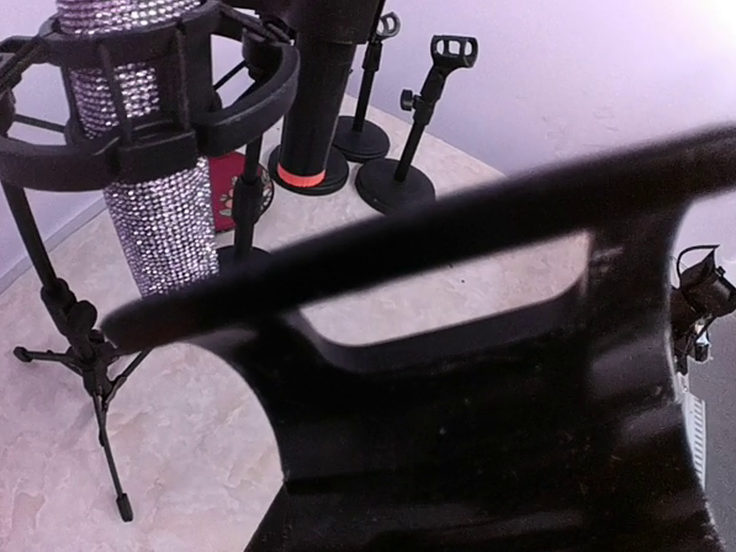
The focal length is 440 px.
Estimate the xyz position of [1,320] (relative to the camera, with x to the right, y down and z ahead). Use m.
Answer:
(-0.369, 0.045, 0.329)

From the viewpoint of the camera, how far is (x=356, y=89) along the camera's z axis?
82.1 centimetres

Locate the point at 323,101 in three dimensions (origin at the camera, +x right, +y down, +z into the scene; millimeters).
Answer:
(-25, -101, 238)

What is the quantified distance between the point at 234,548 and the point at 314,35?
0.352m

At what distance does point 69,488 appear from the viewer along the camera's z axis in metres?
0.265

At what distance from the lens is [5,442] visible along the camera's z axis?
0.264 metres

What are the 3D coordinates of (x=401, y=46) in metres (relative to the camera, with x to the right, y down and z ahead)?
(0.064, -0.430, 0.737)

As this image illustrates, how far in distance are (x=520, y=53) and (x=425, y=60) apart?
17.9 centimetres

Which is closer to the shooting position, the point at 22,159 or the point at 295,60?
the point at 22,159

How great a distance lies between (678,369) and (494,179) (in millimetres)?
417

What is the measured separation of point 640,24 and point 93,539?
923mm

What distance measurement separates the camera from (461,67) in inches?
17.72

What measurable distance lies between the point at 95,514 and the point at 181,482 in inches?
3.16

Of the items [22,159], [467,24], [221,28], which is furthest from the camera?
[467,24]

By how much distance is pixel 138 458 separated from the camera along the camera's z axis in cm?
30.2

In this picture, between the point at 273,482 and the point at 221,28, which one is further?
the point at 273,482

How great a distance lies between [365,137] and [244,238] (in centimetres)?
35.3

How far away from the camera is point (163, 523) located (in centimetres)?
27.6

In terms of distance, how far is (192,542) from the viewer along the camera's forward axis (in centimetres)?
27.4

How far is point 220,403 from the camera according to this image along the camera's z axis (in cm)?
35.5

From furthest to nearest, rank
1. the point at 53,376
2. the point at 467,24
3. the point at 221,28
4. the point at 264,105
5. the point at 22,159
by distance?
1. the point at 467,24
2. the point at 53,376
3. the point at 221,28
4. the point at 264,105
5. the point at 22,159

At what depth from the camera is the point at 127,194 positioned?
0.117m

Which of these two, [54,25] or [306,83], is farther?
[306,83]
